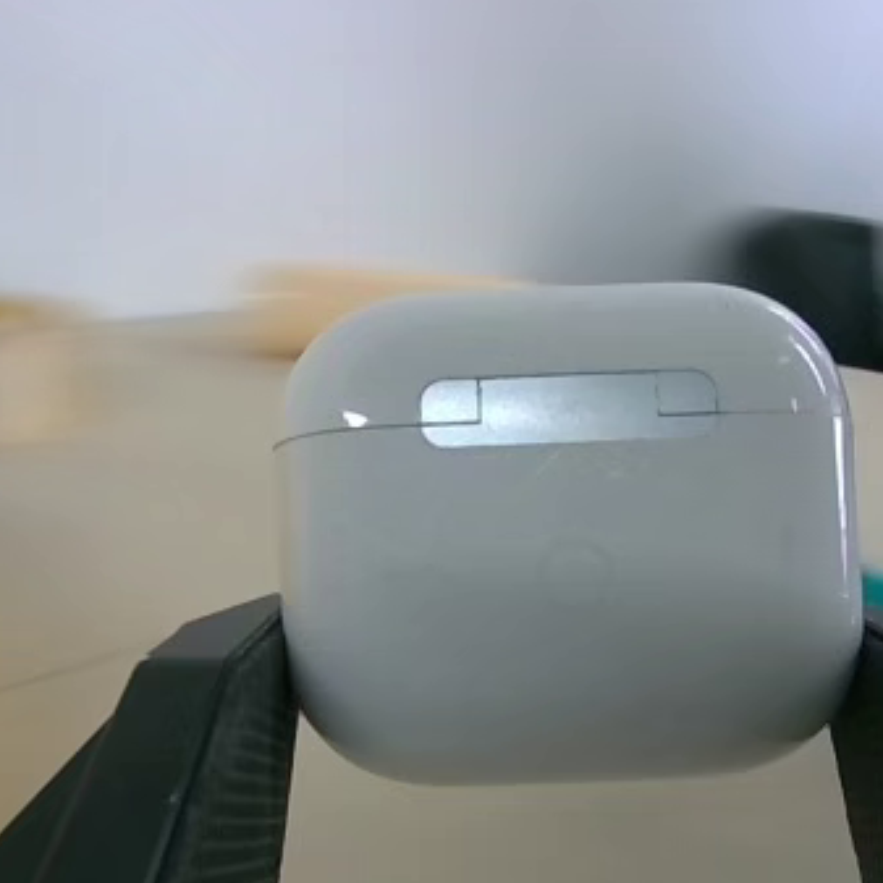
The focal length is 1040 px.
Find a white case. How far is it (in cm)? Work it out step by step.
Pixel: (575, 517)
Endpoints: (284, 544), (852, 523)
Span in the image = sqrt((852 - 284)**2 + (544 - 523)**2) = 568 px
Real span ~ 5.0 cm
Distance from the camera = focal length * real span / span in the image = 1040 * 5.0 / 568 = 9.2 cm
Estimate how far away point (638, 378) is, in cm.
9.0
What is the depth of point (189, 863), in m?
0.065
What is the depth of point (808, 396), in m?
0.090
